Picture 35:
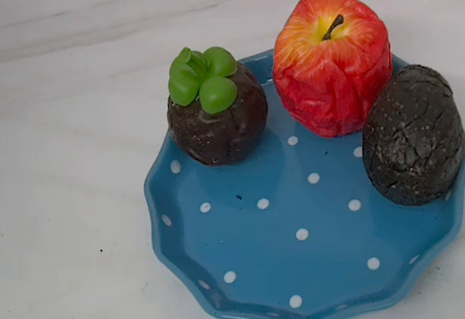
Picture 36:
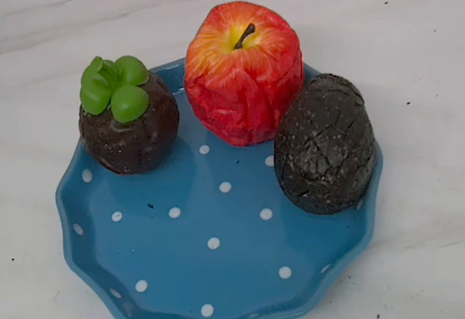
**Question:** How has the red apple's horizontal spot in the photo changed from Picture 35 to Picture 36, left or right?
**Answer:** left

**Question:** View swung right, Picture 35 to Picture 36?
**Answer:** yes

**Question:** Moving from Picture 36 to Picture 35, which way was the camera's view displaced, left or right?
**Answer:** left

